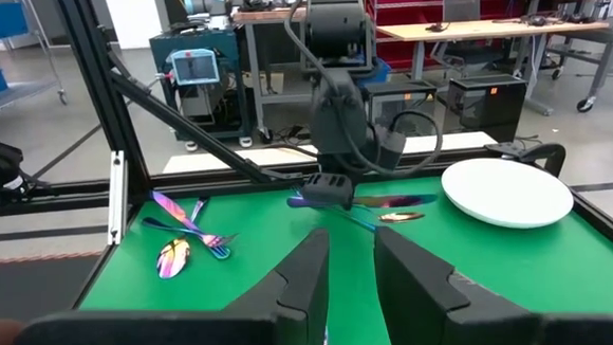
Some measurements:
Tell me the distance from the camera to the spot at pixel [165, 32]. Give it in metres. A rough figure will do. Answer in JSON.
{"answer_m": 2.5}
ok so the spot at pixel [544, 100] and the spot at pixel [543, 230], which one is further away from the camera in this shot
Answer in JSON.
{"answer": "spot at pixel [544, 100]"}
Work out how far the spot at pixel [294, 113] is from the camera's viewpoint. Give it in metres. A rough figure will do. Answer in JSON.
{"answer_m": 3.1}
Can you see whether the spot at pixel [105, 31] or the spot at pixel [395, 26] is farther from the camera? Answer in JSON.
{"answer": "spot at pixel [395, 26]"}
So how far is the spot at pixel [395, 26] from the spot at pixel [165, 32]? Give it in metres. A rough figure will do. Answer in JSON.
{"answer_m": 2.0}
